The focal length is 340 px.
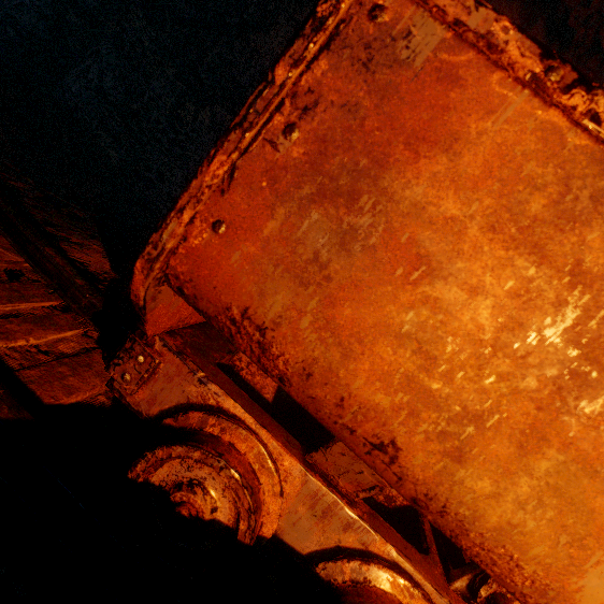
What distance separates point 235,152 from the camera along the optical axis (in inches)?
25.5

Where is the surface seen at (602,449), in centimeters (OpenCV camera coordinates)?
(50, 25, 58)

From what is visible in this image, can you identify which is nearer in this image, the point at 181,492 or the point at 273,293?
the point at 273,293

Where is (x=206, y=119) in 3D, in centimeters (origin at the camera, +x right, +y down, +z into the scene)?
(-104, -198, 376)

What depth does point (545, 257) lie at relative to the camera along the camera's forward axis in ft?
1.88

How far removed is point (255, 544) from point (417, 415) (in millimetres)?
612

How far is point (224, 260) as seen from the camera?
2.18 ft

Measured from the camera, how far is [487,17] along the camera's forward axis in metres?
0.56

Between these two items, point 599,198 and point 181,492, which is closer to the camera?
point 599,198

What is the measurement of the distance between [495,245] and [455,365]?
0.71 ft

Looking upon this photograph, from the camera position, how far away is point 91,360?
4.73 feet

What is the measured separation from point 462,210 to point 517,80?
0.71 ft

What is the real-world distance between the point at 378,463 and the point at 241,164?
63 centimetres

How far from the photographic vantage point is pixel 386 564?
2.85 feet

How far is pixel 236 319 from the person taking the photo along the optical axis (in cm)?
68

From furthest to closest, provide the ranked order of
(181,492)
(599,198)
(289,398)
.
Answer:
1. (289,398)
2. (181,492)
3. (599,198)

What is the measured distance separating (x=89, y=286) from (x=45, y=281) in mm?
185

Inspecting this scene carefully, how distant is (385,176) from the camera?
61cm

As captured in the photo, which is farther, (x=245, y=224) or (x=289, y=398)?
(x=289, y=398)

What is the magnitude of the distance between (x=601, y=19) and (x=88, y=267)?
396cm

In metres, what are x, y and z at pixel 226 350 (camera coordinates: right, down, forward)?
(-0.26, 0.17, 1.18)

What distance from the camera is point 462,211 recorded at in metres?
0.59

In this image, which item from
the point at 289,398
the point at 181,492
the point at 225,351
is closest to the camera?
the point at 181,492
